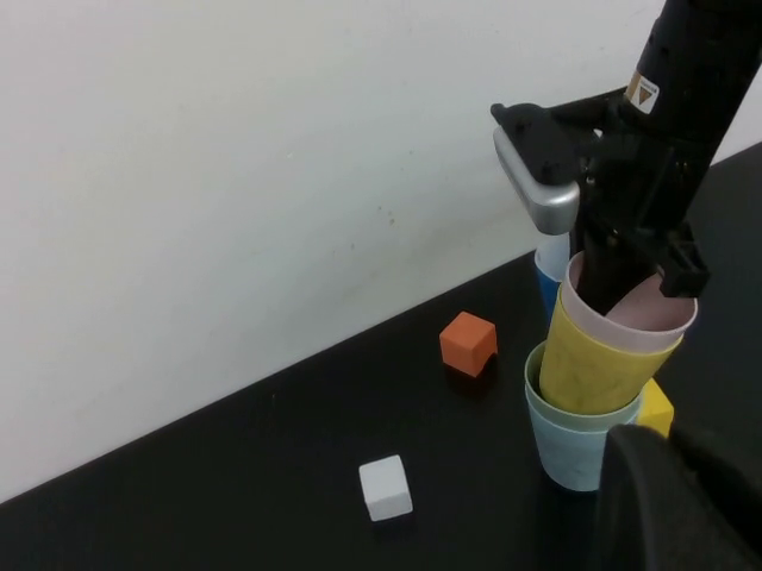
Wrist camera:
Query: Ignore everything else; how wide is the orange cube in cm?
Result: Measured across, the orange cube comes to 5.3 cm.
